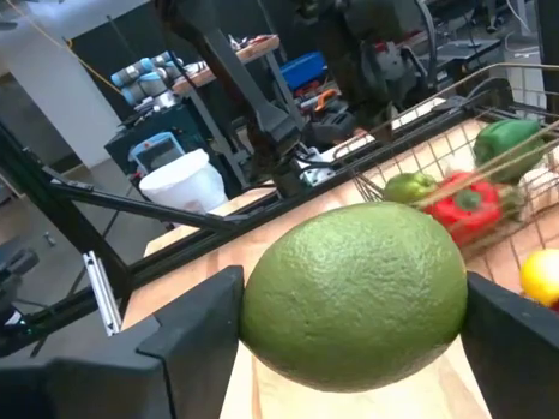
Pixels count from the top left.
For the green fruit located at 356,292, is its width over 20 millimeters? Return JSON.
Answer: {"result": true}
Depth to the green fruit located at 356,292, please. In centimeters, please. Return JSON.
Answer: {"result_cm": 8.6}
